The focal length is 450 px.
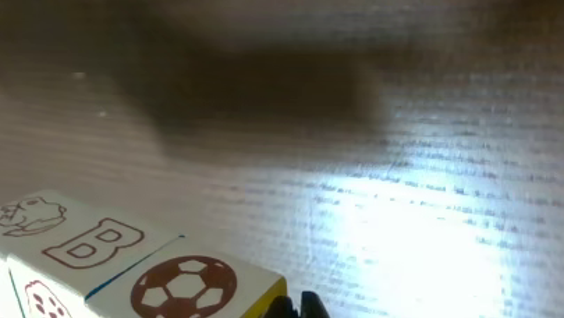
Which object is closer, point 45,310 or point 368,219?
point 45,310

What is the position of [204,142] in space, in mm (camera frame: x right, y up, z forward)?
(-28, 6, 164)

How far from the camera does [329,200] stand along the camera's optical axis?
0.492ft

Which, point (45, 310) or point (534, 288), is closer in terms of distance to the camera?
point (45, 310)

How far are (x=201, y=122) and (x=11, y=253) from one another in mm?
73

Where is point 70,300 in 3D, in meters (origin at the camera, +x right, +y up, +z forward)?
(-0.046, -0.030, 0.097)

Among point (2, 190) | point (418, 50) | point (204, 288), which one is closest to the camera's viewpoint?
point (204, 288)

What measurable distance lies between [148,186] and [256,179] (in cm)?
5.2

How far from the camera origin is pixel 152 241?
0.111 m

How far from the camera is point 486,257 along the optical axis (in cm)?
13.4

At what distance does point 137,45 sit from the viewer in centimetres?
16.1

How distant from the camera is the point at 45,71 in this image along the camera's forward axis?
18.6 cm

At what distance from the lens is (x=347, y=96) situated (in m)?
0.134

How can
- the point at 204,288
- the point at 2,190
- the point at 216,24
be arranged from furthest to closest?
the point at 2,190, the point at 216,24, the point at 204,288

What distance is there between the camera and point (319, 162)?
0.147 m

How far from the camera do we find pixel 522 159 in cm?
11.9

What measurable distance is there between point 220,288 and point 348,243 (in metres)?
0.067

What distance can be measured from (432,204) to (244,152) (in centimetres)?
6.4

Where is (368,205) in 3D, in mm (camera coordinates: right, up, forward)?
(28, -15, 144)

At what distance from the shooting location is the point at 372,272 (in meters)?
0.153

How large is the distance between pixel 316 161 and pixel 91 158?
0.104m

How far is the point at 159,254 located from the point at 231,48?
0.071 metres

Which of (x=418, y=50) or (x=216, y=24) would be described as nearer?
(x=418, y=50)
